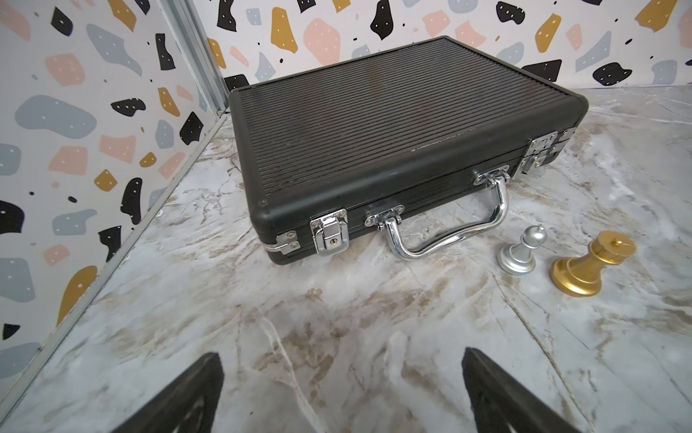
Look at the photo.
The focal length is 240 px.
the surface at (534, 104) depth estimate:
20.9 centimeters.
the surface at (515, 78) to the surface at (59, 379) depth separation:
6.7 centimeters.
depth to the surface at (480, 182):
21.3 centimeters.
